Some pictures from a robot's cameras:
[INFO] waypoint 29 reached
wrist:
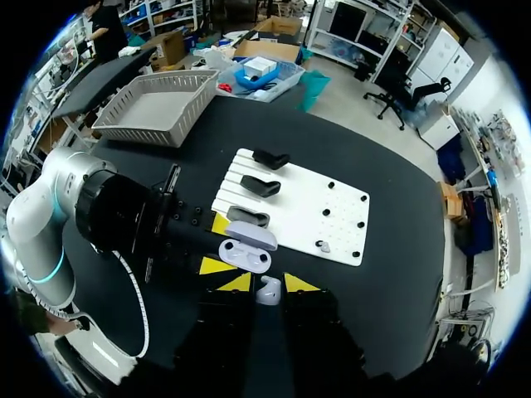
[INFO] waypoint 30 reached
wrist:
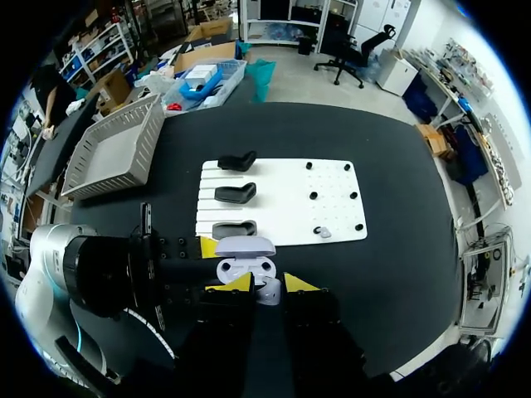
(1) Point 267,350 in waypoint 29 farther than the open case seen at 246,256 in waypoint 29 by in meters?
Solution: Around 0.082 meters deeper.
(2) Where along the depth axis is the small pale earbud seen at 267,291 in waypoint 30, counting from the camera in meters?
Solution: Roughly 0.107 meters.
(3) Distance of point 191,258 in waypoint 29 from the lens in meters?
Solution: 0.155 meters.
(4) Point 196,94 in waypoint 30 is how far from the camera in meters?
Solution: 0.517 meters from the camera.
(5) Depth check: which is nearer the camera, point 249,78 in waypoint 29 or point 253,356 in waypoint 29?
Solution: Point 253,356 in waypoint 29 is closer to the camera.
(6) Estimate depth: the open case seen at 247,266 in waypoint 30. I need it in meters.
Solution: Its depth is about 0.129 meters.
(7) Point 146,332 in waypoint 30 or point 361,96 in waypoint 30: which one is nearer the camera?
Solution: Point 146,332 in waypoint 30 is in front.
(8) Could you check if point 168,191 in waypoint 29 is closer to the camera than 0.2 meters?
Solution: yes
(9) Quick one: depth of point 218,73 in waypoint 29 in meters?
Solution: Depth: 0.342 meters.
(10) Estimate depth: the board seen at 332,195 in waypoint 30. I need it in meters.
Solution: Estimated at 0.302 meters.
